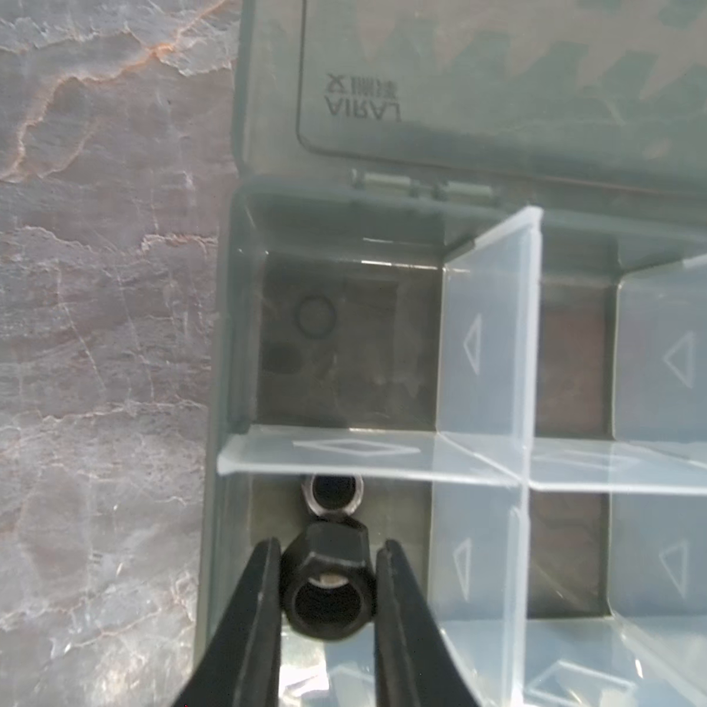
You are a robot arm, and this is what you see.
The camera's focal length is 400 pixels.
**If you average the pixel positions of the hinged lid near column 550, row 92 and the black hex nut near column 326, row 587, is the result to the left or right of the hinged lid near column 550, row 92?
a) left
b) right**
a) left

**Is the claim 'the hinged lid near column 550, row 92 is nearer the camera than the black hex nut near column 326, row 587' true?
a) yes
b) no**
b) no

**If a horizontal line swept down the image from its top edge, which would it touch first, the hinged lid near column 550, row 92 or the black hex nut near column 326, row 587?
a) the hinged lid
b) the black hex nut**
a) the hinged lid

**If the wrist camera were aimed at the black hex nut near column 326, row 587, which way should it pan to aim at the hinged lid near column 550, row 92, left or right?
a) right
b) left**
a) right

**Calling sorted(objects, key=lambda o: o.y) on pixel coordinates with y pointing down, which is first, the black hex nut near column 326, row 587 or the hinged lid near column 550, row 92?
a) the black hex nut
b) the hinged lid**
b) the hinged lid

